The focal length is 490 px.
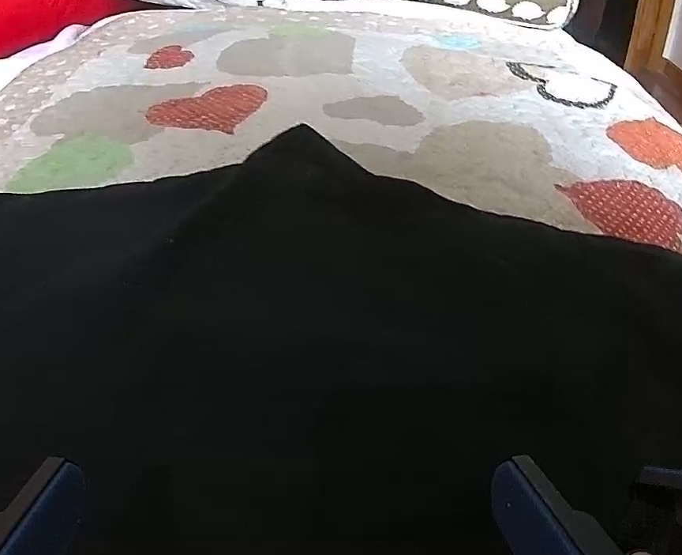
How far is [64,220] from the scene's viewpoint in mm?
208

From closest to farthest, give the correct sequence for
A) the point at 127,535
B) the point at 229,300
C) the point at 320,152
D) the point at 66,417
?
the point at 127,535
the point at 66,417
the point at 229,300
the point at 320,152

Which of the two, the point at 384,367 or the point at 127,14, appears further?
the point at 127,14

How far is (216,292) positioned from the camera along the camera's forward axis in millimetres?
178

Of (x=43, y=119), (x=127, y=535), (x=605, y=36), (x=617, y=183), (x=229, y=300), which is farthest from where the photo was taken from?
(x=605, y=36)

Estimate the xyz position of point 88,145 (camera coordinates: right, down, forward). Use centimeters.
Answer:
(-17.7, -9.8, 30.5)

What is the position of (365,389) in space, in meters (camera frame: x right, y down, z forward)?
(0.008, 0.035, 0.153)

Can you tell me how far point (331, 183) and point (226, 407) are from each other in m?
0.118

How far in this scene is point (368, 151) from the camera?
0.953ft

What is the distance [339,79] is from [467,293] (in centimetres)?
26.1

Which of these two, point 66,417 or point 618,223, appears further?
point 618,223

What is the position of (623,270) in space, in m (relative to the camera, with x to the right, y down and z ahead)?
(0.137, -0.006, 0.207)

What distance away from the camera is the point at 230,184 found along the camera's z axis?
222mm

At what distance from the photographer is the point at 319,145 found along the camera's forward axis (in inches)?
9.25

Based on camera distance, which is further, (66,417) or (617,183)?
(617,183)

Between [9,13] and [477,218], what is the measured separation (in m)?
0.691

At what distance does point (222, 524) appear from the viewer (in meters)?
0.118

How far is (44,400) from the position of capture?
0.453 feet

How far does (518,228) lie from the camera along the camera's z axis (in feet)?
0.732

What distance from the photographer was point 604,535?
0.240 feet

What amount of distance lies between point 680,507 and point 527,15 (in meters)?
0.658

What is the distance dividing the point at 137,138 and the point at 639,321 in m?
0.319

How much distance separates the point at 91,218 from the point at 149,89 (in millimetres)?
214
